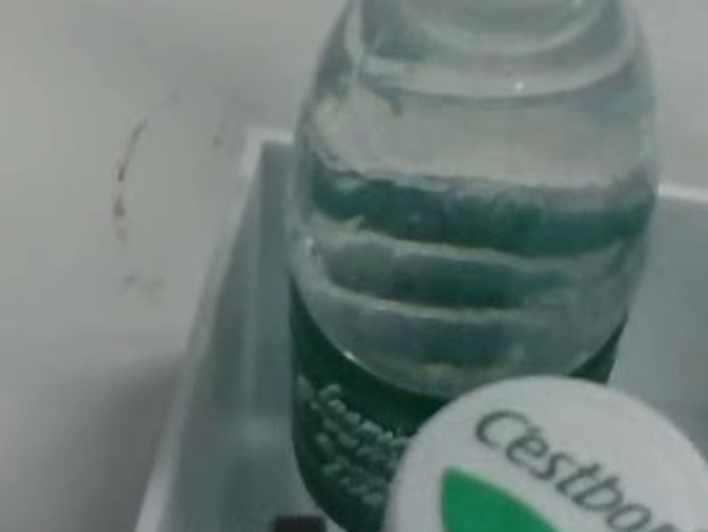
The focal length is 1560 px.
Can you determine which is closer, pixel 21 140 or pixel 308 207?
pixel 308 207

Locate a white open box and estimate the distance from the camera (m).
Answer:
(184, 473), 0.296 m

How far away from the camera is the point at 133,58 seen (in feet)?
1.43

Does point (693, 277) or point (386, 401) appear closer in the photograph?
point (386, 401)

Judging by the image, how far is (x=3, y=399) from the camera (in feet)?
1.22

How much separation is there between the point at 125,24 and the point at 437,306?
226 millimetres

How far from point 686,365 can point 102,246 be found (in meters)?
0.15

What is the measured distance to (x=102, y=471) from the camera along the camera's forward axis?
36.0 cm

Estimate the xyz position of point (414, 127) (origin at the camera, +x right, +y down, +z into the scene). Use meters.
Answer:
(0.009, -0.020, 0.229)

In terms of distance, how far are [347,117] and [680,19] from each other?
0.772ft

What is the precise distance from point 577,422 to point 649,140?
93 mm

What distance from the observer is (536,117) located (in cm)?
22.6

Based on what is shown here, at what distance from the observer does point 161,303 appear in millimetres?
388

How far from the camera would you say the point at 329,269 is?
0.25 metres

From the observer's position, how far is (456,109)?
0.23 meters

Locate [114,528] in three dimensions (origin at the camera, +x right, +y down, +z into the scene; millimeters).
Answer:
(-54, 60, 351)

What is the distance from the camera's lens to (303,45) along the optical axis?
0.44 metres

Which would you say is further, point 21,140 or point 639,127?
point 21,140
